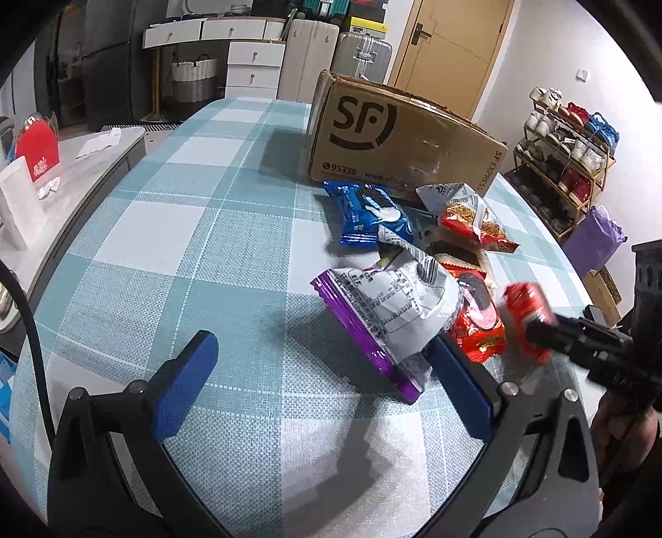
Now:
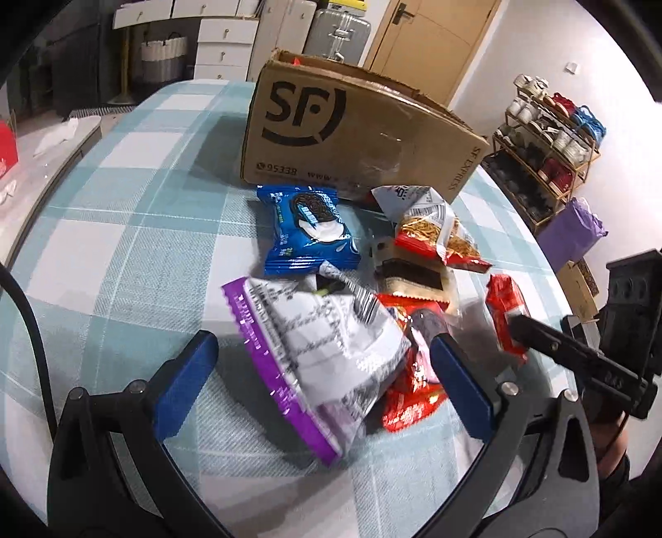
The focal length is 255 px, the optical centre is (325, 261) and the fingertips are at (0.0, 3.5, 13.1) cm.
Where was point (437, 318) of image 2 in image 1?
[479, 280]
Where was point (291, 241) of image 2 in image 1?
[362, 220]
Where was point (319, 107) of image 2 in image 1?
[376, 118]
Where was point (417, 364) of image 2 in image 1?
[469, 315]
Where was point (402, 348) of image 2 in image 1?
[459, 299]
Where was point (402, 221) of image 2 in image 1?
[445, 207]
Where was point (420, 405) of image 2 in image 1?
[473, 351]
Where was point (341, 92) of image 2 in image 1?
[393, 107]
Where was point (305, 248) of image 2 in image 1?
[374, 225]
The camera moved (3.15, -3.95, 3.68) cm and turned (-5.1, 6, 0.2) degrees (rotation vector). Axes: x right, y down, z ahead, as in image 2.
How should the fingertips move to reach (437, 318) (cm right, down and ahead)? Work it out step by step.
Same point in image 1: (479, 280)
Lens distortion: large, but it mostly cancels out here
Corrected for the turn = (479, 280) rotated by (5.1, -6, -0.2) degrees = (444, 256)
Disparity in y = 256 − 318 = -62 px
Pixels from centre = 256 − 261 = -5 px
Depth = (focal length × move down − pixels from centre × move ahead) ÷ disparity = (255 × (-3.95) − (-5) × 3.68) ÷ (-62) = (-1007.25 − (-18.4)) ÷ (-62) = -988.85 ÷ (-62) = 15.9 cm
Right of the camera ≈ 7.7 cm
Down from the camera ≈ 3.9 cm
From the fingertips = (right, down, depth) − fingertips = (7.7, 3.9, 15.9) − (0.0, 3.5, 13.1) = (7.7, 0.4, 2.8) cm
Between the fingers? no
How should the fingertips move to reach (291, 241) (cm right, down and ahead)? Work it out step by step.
Same point in image 1: (362, 220)
Lens distortion: small
Corrected for the turn = (362, 220) rotated by (5.1, -6, -0.2) degrees = (335, 197)
Disparity in x = 335 − 291 = 44 px
Pixels from centre = 335 − 325 = 10 px
Depth = (focal length × move right − pixels from centre × move ahead) ÷ disparity = (255 × 3.15 − 10 × 3.68) ÷ 44 = (803.25 − 36.8) ÷ 44 = 766.45 ÷ 44 = 17.4 cm
Right of the camera = (x − centre x) × depth ÷ focal length = (291 − 325) × 17.4 ÷ 255 = -2.3 cm
Down from the camera = (y − centre y) × depth ÷ focal length = (241 − 261) × 17.4 ÷ 255 = -1.4 cm
From the fingertips = (right, down, depth) − fingertips = (-2.3, -1.4, 17.4) − (0.0, 3.5, 13.1) = (-2.3, -4.9, 4.3) cm
Between the fingers? no
